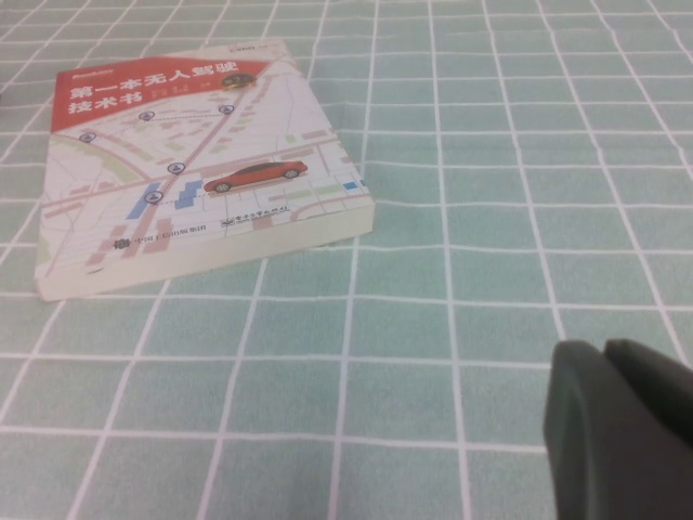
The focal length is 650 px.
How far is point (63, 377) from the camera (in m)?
0.290
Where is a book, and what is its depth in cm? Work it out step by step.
Pixel: (185, 163)
Opposite edges: (44, 190), (332, 129)
Size in pixels = sqrt((332 - 44)^2 + (190 - 129)^2) = 294 px
Physical size: about 17.1 cm
Depth = focal length * physical size / size in pixels = 650 * 17.1 / 294 = 37.8 cm
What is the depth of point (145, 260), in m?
0.327
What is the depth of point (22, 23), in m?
0.613
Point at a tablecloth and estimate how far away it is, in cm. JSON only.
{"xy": [520, 163], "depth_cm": 39.5}
